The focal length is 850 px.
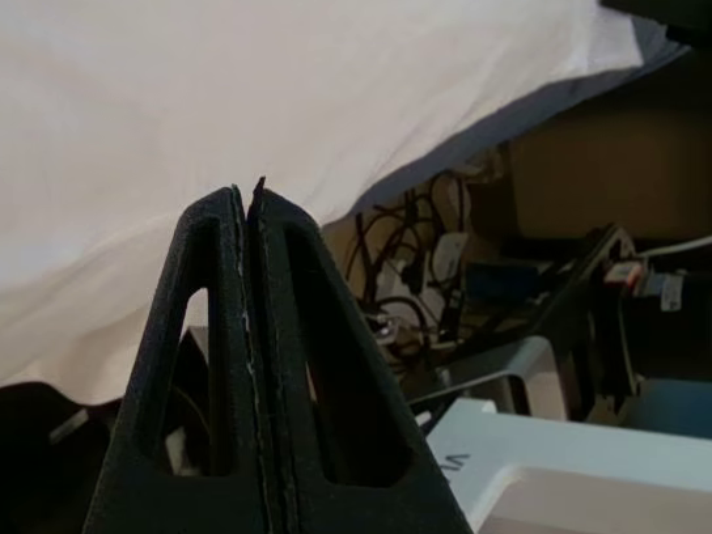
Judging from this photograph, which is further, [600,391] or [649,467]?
[600,391]

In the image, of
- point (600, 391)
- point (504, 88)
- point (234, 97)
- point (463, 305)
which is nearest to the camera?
point (234, 97)

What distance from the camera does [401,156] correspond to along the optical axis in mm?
433

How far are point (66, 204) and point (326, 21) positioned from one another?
0.464ft

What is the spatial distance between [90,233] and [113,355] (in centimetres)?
10.1

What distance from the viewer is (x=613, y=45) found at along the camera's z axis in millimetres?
659

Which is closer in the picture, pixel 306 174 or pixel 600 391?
pixel 306 174

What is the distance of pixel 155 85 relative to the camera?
0.251 metres

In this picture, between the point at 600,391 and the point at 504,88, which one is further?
the point at 600,391

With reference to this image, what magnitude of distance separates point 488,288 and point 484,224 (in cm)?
13.8

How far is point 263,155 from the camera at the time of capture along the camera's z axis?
313 mm

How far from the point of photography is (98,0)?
0.736ft

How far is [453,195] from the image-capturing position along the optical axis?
1.731 m

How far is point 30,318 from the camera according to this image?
0.780ft

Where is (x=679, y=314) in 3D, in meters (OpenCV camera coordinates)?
(0.237, 0.035, 0.708)

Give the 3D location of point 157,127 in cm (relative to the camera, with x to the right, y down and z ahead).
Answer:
(-6.1, -4.3, 25.6)

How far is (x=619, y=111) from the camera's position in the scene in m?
1.580

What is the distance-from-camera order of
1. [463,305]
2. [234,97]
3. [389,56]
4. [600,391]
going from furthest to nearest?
[463,305] → [600,391] → [389,56] → [234,97]

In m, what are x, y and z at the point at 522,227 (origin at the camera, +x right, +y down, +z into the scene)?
(0.316, -0.080, 1.790)

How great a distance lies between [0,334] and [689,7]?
20.01 inches

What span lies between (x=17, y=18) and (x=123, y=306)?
124mm

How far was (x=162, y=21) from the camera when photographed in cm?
24.8

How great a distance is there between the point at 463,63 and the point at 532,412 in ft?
0.824
